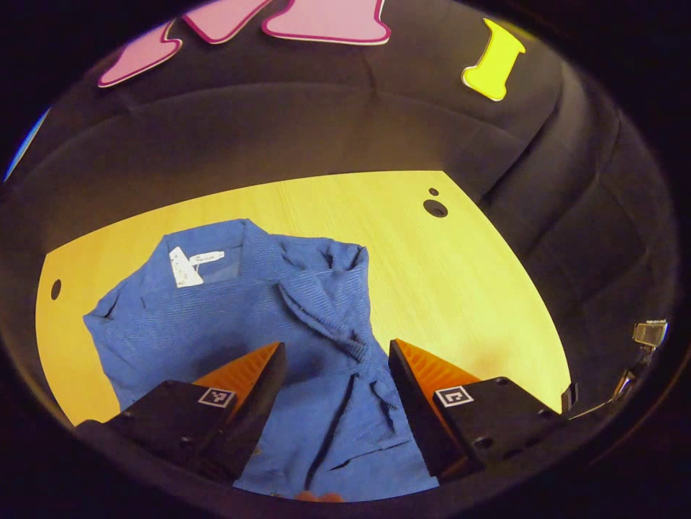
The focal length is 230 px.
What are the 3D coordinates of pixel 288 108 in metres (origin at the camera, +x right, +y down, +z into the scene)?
(-0.075, -0.238, 0.248)

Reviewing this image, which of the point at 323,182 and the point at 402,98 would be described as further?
the point at 323,182

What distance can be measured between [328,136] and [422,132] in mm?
186

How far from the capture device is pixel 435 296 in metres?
0.34

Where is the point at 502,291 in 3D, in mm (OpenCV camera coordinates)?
(306, 67, 368)

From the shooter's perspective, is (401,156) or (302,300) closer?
(302,300)

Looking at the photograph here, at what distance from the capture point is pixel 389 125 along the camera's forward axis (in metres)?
0.33

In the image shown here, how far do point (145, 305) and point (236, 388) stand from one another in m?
0.28

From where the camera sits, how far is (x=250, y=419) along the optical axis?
2.64 inches

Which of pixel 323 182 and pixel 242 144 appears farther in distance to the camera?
pixel 323 182

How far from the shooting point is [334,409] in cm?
21.4

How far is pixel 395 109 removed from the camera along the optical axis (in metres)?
0.29

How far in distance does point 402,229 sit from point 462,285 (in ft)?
0.51

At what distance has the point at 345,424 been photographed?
202mm

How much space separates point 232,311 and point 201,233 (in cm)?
14.7

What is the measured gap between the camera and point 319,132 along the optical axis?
12.05 inches

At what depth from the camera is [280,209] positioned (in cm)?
38.3
